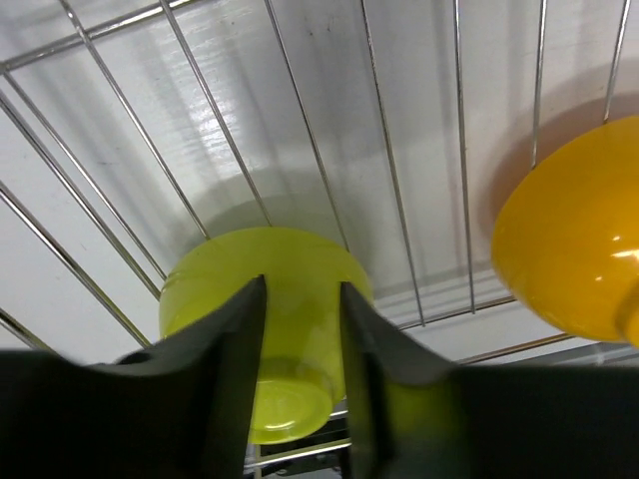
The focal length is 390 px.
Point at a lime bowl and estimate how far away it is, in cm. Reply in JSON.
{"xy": [291, 254], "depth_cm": 16.9}
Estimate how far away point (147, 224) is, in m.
0.204
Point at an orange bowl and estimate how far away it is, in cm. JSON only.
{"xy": [569, 250], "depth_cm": 15.5}
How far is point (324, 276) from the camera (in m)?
0.170
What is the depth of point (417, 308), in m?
0.262
